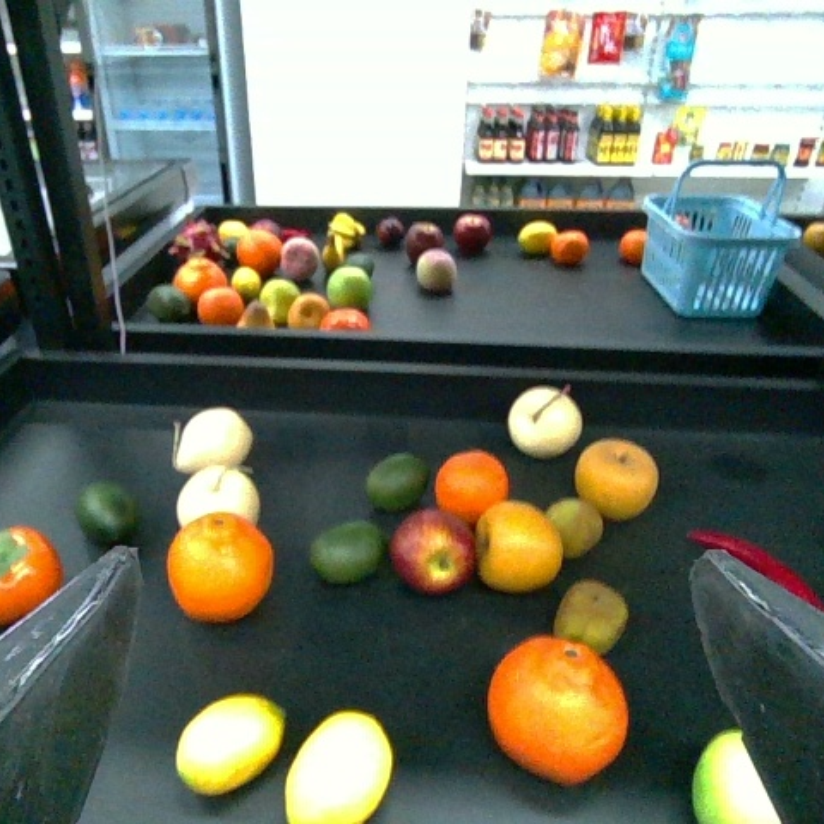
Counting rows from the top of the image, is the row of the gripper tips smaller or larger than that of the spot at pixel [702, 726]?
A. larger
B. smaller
B
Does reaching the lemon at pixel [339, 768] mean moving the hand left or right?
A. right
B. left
B
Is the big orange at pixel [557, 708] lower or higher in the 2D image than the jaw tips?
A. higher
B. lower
B
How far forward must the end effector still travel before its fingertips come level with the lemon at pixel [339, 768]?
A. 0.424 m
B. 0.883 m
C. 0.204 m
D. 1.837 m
C
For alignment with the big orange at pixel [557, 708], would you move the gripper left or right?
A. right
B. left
A
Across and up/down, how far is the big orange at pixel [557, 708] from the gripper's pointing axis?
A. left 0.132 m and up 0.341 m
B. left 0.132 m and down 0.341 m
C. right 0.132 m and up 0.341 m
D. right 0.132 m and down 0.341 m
D
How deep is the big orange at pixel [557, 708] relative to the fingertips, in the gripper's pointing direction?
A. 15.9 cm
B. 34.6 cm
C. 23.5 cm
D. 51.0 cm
C
